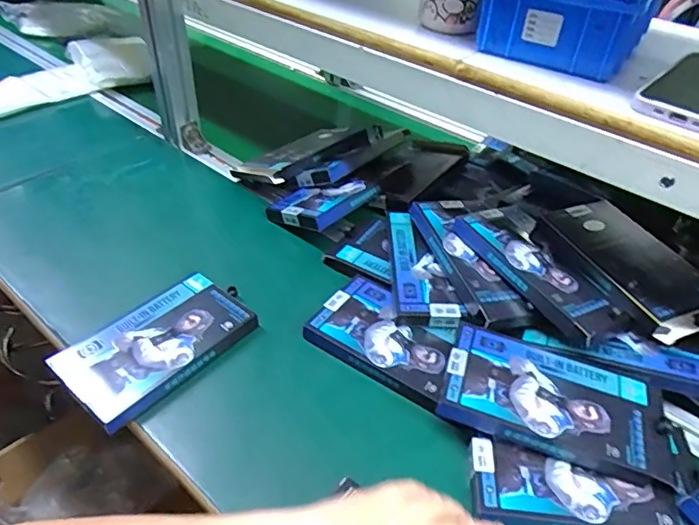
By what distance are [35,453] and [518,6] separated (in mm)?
932

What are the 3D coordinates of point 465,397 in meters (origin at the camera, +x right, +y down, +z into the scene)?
(0.093, 0.109, 0.431)

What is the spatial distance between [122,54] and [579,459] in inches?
43.59

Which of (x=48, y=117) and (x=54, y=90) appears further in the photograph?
(x=54, y=90)

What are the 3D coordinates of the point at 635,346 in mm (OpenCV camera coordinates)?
(260, 76, 487)

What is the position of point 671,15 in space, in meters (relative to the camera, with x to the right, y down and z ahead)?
(0.842, -0.647, 1.403)

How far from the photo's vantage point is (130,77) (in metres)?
0.952

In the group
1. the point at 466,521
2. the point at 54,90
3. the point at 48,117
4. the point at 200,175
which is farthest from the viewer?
the point at 54,90

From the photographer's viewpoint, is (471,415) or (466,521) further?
(471,415)

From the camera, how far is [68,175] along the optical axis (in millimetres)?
728

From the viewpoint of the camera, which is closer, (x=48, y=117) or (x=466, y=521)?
(x=466, y=521)

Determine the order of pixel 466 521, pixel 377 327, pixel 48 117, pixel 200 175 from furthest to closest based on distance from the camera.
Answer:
pixel 48 117
pixel 200 175
pixel 377 327
pixel 466 521

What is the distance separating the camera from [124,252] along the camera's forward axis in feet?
2.704

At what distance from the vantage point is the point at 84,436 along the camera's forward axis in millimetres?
898

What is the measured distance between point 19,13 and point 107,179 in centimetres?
82.2

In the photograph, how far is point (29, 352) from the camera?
128.5 centimetres

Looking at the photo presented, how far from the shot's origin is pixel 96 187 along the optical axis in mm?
760

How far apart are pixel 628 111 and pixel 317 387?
0.349 metres

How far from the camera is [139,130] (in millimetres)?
831

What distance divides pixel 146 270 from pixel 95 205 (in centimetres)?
12.8

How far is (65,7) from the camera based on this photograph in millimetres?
1232

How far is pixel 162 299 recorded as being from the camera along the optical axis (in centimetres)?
53.7

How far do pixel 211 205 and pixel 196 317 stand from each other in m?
0.271
